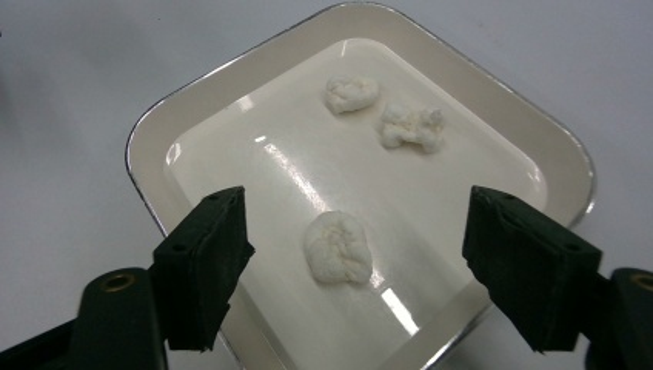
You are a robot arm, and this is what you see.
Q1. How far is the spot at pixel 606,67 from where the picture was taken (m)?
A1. 0.172

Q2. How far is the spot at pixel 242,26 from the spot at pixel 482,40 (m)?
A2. 0.140

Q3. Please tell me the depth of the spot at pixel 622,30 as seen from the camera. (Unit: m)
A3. 0.183

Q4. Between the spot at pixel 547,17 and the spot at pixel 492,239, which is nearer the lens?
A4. spot at pixel 492,239

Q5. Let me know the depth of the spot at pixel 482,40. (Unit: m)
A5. 0.185

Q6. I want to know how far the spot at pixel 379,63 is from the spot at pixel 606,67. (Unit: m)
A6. 0.117

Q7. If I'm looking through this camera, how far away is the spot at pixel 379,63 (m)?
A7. 0.178

